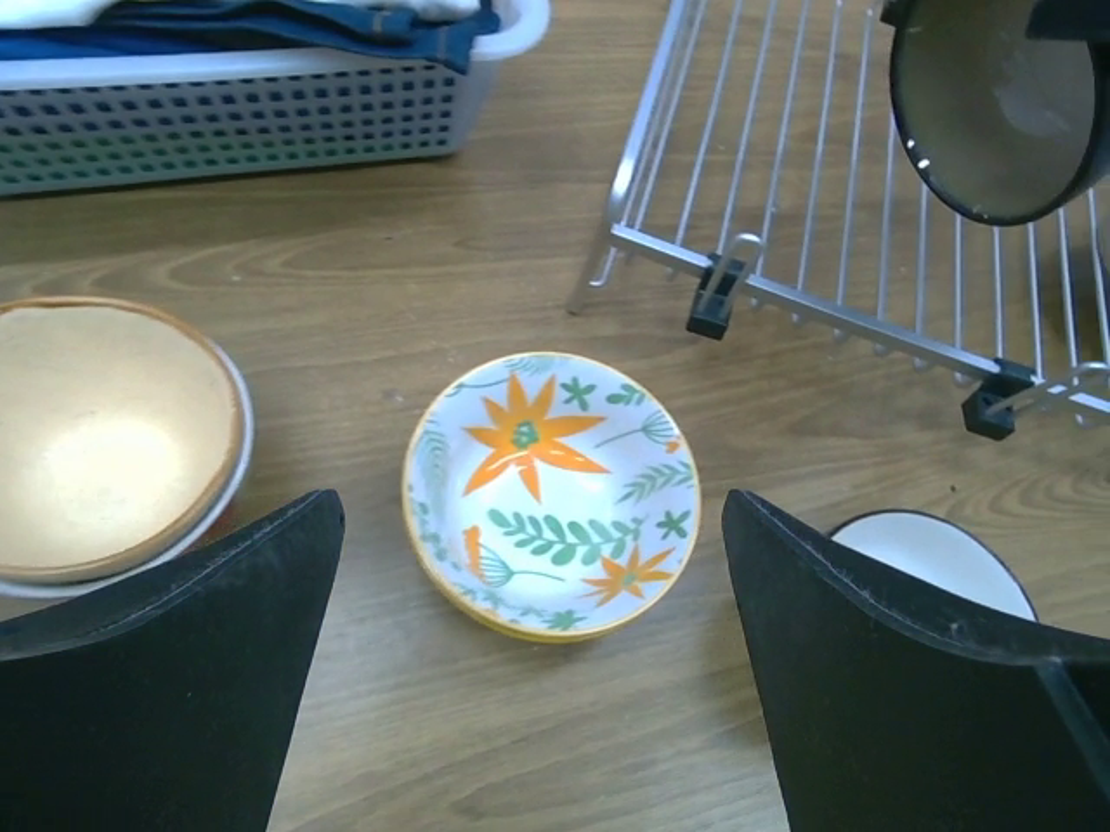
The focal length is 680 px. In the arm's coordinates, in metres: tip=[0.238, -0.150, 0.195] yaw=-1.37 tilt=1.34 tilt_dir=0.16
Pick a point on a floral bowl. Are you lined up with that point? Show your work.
Floral bowl: pixel (552, 494)
Going straight down, the gripper lands at: (488, 610)
Error right in the picture ≈ 0.030 m
Error up in the picture ≈ 0.062 m
Picture right, in the arm's axes = (cos(yaw), sin(yaw)) = (cos(-1.37), sin(-1.37)) = (0.199, -0.980)
Picture up, in the arm's axes = (-sin(yaw), cos(yaw)) = (0.980, 0.199)
Move = error right · picture right + error up · picture up = 0.030 · (0.199, -0.980) + 0.062 · (0.980, 0.199) = (0.067, -0.017) m
Goal = tip + move = (0.238, -0.150) + (0.067, -0.017) = (0.305, -0.167) m
Length of the move = √(0.067² + (-0.017)²) = 0.069 m
Lined up (within 0.02 m)? 0.069 ≥ 0.02, so no
